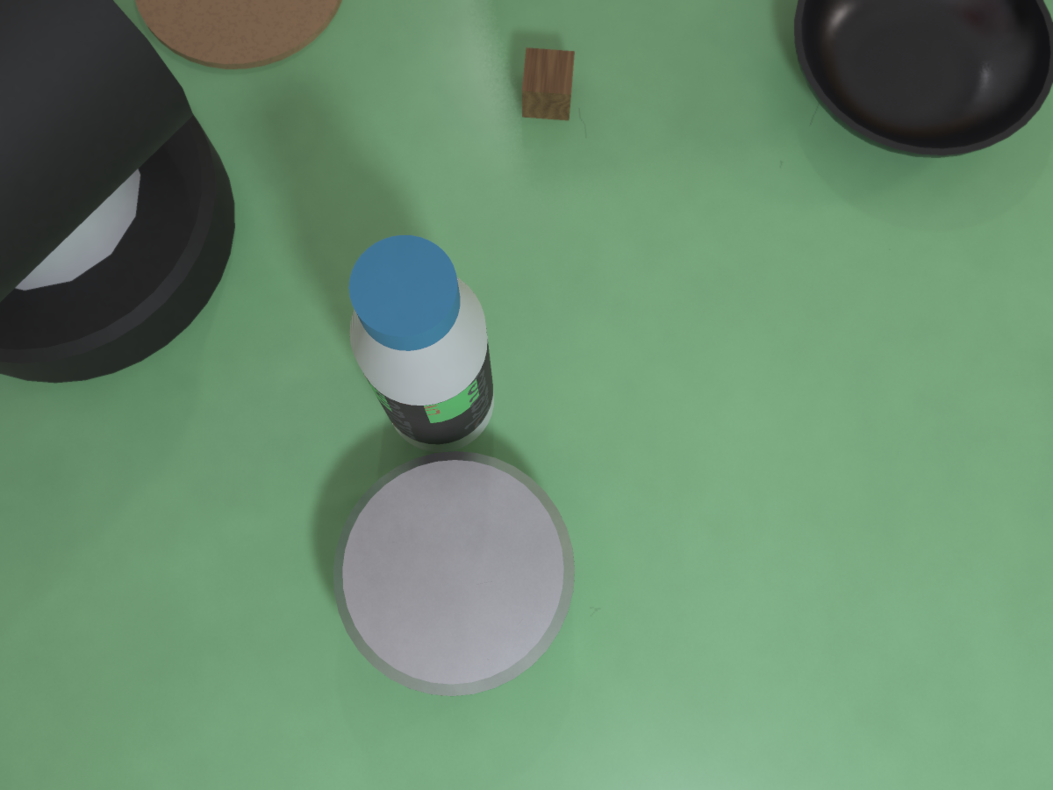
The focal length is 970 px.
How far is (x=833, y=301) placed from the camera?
1.314 ft

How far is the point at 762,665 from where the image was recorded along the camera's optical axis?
0.363 meters

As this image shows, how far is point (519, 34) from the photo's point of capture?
433 mm

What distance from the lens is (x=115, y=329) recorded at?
362mm

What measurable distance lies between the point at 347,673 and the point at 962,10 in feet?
1.253

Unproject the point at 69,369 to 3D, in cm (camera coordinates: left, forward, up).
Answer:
(17.5, 37.2, 1.0)

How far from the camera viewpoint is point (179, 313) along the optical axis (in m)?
0.381

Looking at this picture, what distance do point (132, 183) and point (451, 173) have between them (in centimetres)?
12.7

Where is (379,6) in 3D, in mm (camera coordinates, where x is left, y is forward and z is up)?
(66, 436, 175)

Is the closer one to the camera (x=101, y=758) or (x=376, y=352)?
(x=376, y=352)

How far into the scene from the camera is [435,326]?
0.266 m

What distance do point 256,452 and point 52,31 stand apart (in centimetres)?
16.6

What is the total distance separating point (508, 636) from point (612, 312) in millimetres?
141

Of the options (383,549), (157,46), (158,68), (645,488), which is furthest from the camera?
(157,46)

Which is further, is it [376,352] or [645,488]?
[645,488]

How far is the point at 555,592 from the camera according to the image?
335 millimetres

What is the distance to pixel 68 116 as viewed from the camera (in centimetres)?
29.4
